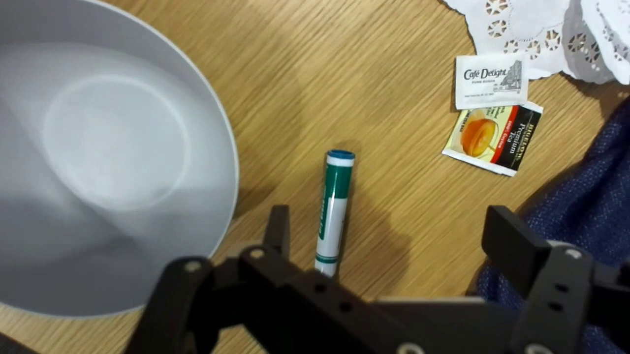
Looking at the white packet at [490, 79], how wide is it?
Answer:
A gripper closing on the white packet at [490, 79] needs an opening of about 0.036m.
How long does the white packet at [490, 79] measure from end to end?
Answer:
Taking its longest dimension, the white packet at [490, 79] measures about 0.054m.
